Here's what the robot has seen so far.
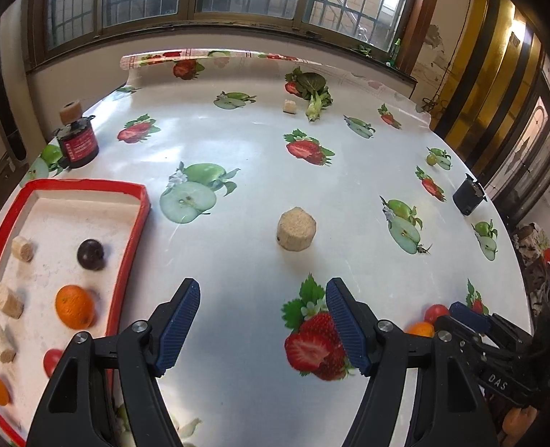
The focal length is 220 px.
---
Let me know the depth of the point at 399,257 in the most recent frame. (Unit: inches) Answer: Maybe 9.1 inches.
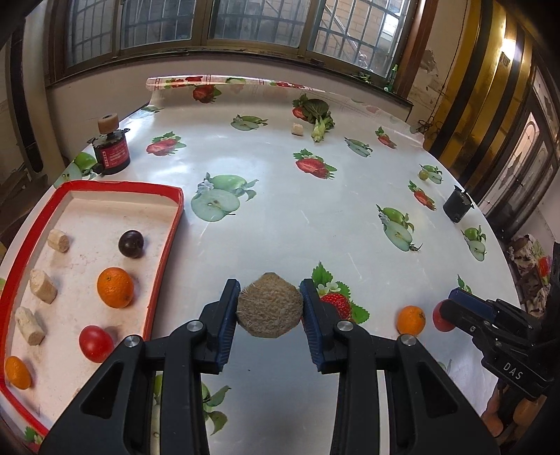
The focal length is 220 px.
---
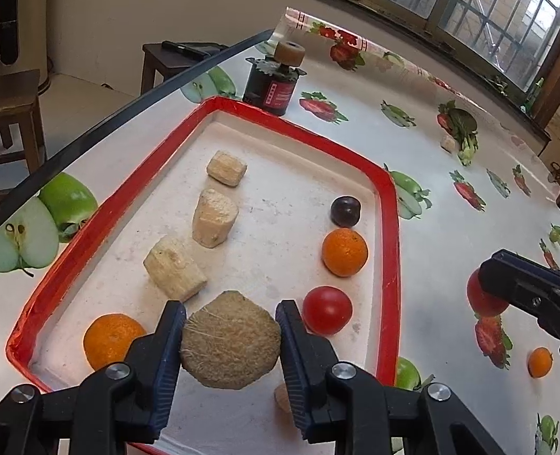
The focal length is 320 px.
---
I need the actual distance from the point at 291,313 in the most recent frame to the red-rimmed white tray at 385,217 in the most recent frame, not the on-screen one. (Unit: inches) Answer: My estimate is 8.6 inches.
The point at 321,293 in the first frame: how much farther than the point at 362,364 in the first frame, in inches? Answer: Around 4.9 inches deeper.
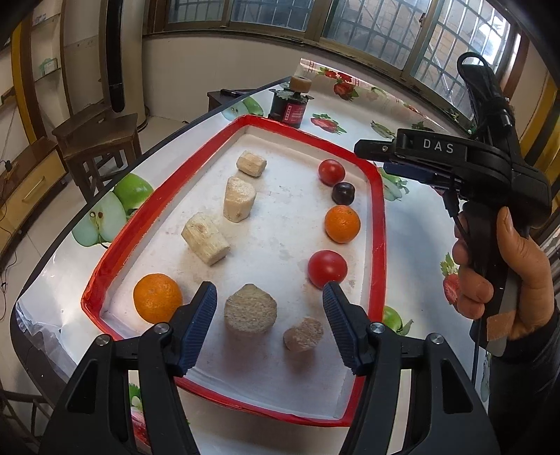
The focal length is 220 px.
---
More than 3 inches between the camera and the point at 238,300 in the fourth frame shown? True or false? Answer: True
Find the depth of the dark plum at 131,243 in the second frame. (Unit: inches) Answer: Approximately 7.0 inches.
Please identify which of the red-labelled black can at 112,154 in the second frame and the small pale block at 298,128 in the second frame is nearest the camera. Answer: The closer one is the red-labelled black can.
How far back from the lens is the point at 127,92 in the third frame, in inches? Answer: Roughly 63.9 inches.
